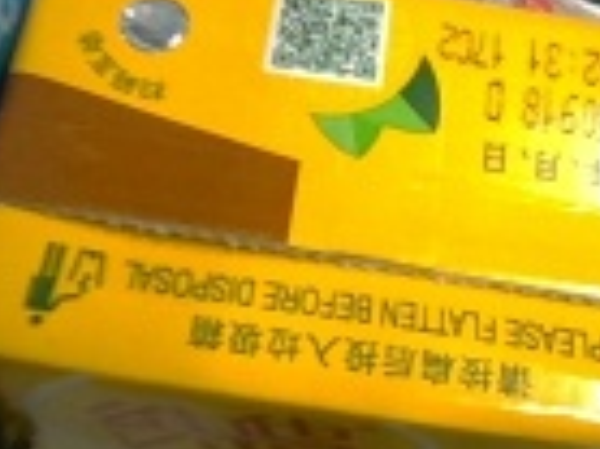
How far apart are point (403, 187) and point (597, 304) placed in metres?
0.017

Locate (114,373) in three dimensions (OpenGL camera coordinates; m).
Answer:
(-0.013, -0.010, -0.063)

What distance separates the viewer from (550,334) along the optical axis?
7.1 centimetres

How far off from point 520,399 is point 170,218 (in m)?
0.029

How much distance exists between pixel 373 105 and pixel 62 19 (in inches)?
1.07

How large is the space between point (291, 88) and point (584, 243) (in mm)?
26

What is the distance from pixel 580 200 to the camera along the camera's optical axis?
7.5 centimetres

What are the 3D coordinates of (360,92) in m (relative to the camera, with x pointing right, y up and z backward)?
(0.005, 0.011, -0.078)

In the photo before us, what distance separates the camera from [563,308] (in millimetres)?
72

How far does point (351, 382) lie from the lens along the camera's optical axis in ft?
0.225

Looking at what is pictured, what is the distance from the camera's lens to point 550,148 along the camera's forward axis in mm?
77

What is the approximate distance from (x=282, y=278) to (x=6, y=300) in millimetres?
20

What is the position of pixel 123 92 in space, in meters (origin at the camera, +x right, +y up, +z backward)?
(-0.014, 0.011, -0.076)

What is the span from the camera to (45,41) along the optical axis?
3.05 inches

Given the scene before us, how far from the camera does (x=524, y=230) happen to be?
0.243 feet

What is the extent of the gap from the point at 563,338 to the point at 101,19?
45 millimetres

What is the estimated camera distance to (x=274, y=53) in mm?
79

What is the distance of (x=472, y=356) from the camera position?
0.229 ft
